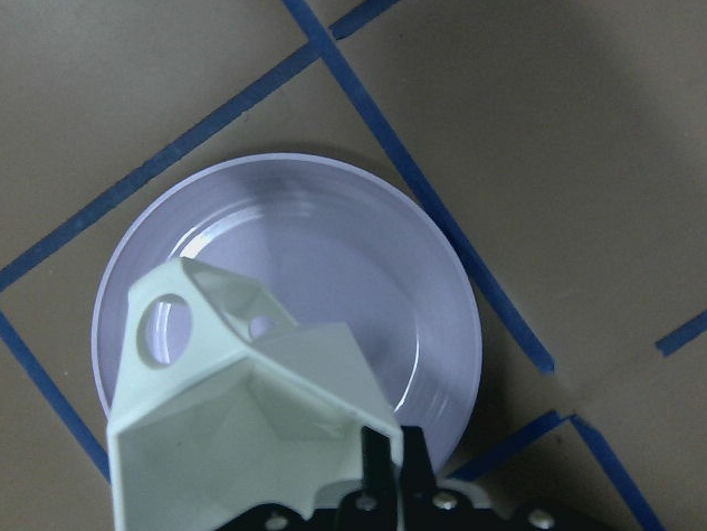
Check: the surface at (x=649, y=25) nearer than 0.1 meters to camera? No
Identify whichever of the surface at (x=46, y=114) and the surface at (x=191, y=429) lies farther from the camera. surface at (x=46, y=114)
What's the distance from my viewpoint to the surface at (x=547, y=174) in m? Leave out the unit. 0.263
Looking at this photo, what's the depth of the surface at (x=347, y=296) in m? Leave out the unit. 0.272
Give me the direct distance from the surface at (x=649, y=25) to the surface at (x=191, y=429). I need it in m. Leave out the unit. 0.277
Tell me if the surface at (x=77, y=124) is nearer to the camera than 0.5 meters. Yes
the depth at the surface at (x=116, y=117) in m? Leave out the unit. 0.272
